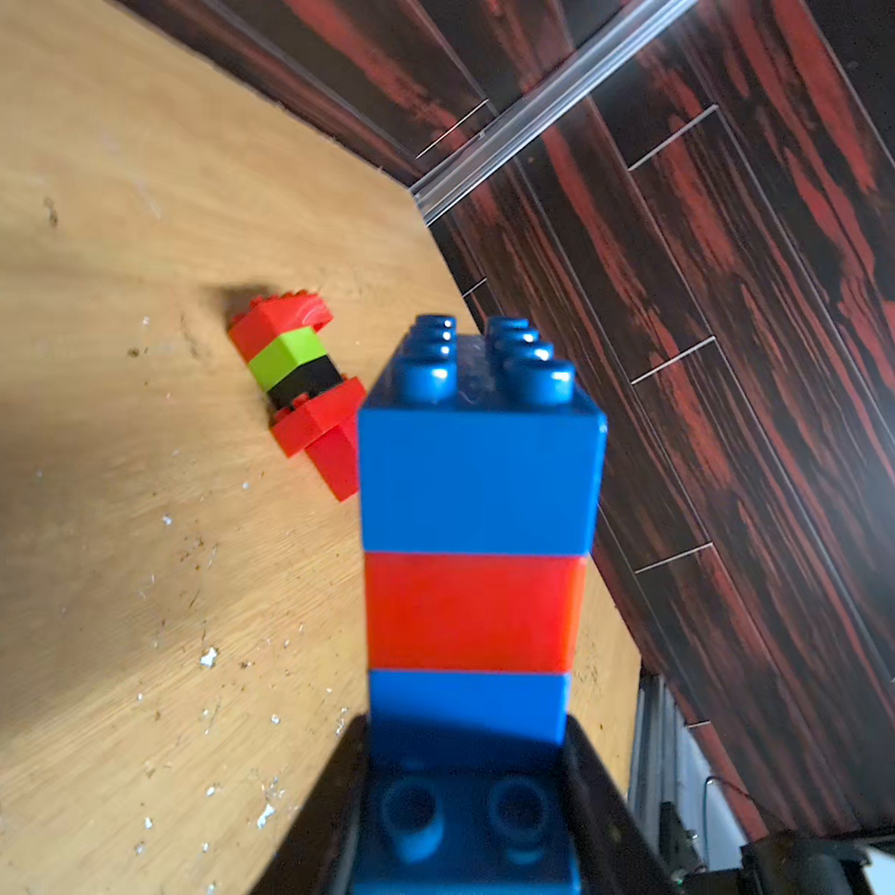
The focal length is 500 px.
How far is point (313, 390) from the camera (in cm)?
29.5
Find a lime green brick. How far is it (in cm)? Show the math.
Position in the image: (294, 346)
Opposite edges: (254, 375), (317, 335)
Size in pixels = √((317 − 254)² + (375 − 335)²) = 75 px
Physical size ≈ 4.4 cm
Depth = focal length × physical size ÷ size in pixels = 500 × 4.4 ÷ 75 = 29.3 cm
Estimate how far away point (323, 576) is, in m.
0.281
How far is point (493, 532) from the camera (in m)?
0.071
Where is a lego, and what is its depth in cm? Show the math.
Position in the image: (459, 613)
Opposite edges: (366, 610), (579, 615)
Size in pixels = √((579 − 366)² + (615 − 610)²) = 213 px
Physical size ≈ 3.2 cm
Depth = focal length × physical size ÷ size in pixels = 500 × 3.2 ÷ 213 = 7.5 cm
